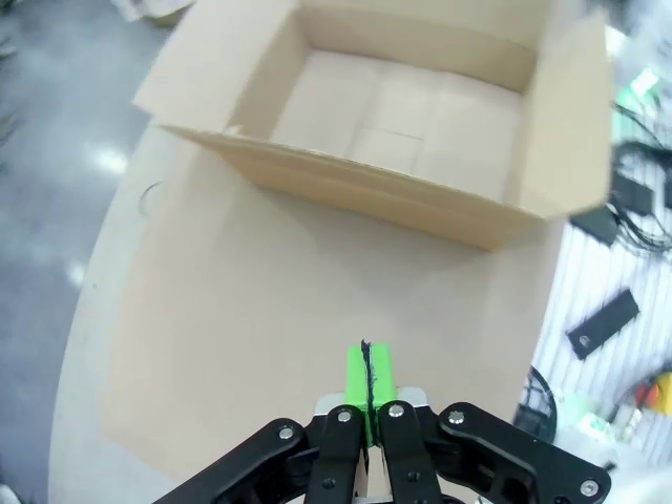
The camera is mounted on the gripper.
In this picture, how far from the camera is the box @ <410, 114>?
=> about 510 mm
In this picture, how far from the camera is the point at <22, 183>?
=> about 1958 mm
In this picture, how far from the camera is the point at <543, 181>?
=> about 333 mm
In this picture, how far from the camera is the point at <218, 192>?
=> about 543 mm
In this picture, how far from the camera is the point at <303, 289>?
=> about 492 mm
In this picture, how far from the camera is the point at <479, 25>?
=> about 393 mm
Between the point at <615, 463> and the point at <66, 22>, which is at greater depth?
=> the point at <66, 22>
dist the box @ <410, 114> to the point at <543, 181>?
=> about 239 mm
